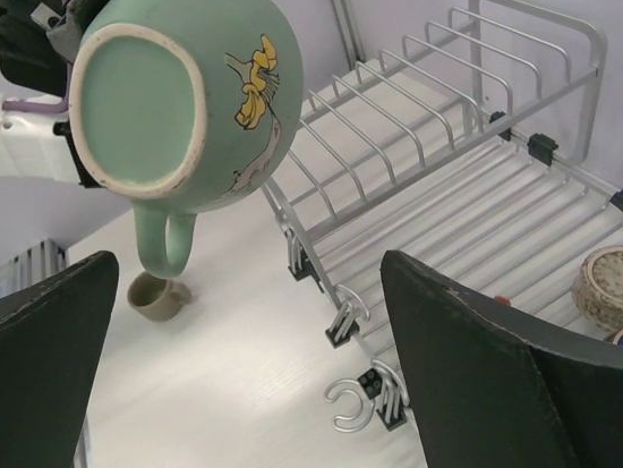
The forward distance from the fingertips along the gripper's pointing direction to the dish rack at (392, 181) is 170 millimetres.
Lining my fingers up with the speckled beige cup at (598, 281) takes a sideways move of 302 millimetres to the right.
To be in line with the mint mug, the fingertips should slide 17 millimetres to the left.
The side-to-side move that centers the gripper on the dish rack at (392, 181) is 115 millimetres to the right.
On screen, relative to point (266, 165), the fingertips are lower.
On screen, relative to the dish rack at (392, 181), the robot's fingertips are lower.
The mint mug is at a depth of 122 millimetres.
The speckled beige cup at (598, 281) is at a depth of 386 millimetres.
